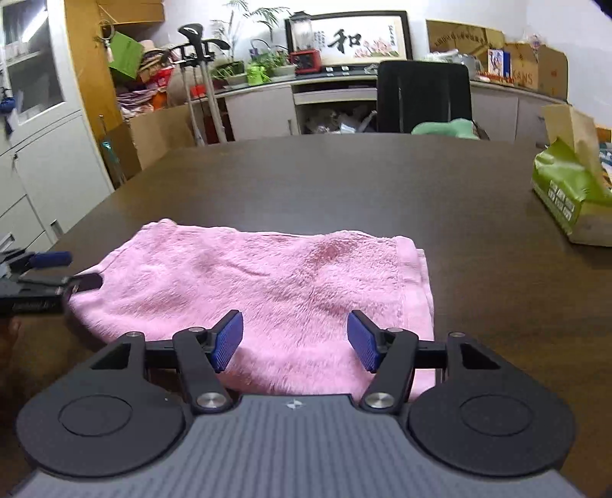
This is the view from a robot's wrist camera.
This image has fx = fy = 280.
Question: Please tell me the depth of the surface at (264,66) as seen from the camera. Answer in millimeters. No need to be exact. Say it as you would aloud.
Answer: one thousand four hundred eighteen millimetres

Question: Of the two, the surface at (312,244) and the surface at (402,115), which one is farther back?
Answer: the surface at (402,115)

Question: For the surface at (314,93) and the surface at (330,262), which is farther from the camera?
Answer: the surface at (314,93)

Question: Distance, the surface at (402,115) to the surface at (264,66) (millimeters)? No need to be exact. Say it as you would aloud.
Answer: eight hundred seventy-two millimetres

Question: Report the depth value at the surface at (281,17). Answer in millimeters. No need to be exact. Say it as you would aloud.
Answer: one thousand five hundred twenty-one millimetres

